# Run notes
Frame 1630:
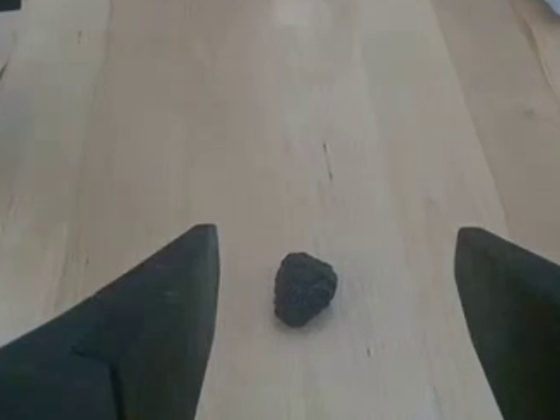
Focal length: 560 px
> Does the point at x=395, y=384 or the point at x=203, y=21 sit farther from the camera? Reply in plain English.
The point at x=203, y=21 is more distant.
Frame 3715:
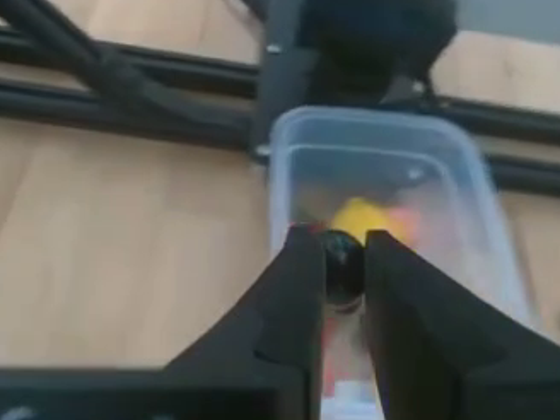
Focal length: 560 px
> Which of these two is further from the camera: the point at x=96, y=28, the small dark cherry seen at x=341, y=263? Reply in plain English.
It would be the point at x=96, y=28.
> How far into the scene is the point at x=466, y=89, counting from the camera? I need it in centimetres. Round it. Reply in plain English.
48 cm from the camera.
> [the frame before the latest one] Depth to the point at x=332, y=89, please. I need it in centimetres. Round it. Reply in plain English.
The point at x=332, y=89 sits about 28 cm away.
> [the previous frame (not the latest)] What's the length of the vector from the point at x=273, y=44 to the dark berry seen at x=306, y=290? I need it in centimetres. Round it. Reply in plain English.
They're about 15 cm apart.
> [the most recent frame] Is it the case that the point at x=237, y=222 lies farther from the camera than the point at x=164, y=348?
Yep.
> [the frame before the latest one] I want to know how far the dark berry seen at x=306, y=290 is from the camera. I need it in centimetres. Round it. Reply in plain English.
About 21 cm.
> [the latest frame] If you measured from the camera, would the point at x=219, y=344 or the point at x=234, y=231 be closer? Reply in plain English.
The closer one is the point at x=219, y=344.
